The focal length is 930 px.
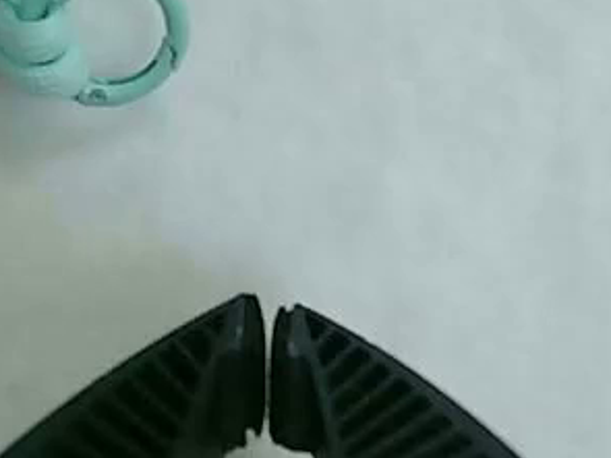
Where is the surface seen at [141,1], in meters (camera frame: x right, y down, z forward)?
(-0.026, -0.036, 0.147)

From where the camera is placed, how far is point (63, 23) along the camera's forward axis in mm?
135

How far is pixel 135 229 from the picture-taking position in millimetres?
143

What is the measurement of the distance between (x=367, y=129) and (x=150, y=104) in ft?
0.112

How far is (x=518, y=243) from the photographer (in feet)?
0.466

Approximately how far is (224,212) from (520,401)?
5.3cm

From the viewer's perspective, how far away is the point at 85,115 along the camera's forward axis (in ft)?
0.478

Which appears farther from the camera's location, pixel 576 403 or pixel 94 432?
pixel 576 403

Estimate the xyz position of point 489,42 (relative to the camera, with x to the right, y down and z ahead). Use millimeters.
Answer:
(29, -29, 144)

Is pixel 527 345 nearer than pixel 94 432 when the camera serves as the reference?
No

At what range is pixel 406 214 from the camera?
0.468 ft

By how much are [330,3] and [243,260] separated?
0.139ft

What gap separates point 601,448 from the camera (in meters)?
0.141

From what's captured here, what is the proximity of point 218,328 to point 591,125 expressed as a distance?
0.214ft

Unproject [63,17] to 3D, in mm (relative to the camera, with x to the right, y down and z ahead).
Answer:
(-35, -31, 135)

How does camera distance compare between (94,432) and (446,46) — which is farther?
(446,46)

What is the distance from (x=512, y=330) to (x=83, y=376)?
6.5 centimetres

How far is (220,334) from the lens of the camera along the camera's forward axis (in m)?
0.127

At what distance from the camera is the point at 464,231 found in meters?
0.142

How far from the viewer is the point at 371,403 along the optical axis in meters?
0.111
